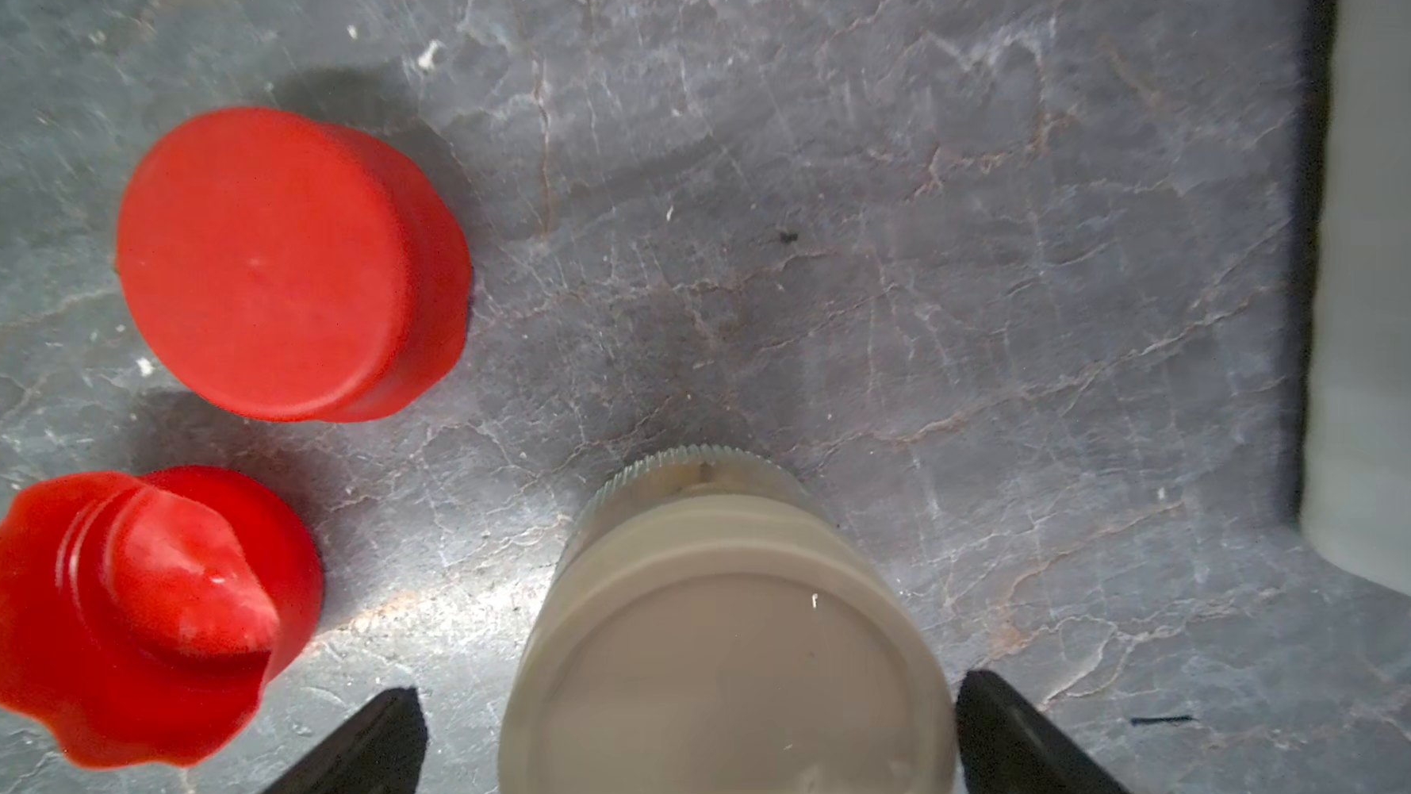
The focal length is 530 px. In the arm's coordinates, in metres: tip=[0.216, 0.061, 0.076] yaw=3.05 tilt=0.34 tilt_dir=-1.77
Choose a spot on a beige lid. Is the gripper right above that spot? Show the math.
Beige lid: pixel (730, 730)
Where the gripper would land: (682, 730)
Gap right in the image ≈ 0.007 m
Gap up in the image ≈ 0.007 m
Image right, in the arm's axes = (cos(yaw), sin(yaw)) = (cos(3.05), sin(3.05)) = (-0.996, 0.091)
Image up, in the arm's axes = (-sin(yaw), cos(yaw)) = (-0.091, -0.996)
Move = gap right * image right + gap up * image up = 0.007 * (-0.996, 0.091) + 0.007 * (-0.091, -0.996) = (-0.008, -0.006) m
Goal = tip + move = (0.216, 0.061) + (-0.008, -0.006) = (0.208, 0.055) m
Length of the move = sqrt((-0.008)^2 + (-0.006)^2) = 0.010 m
Lined up (within 0.02 m)? 0.010 < 0.02, so yes
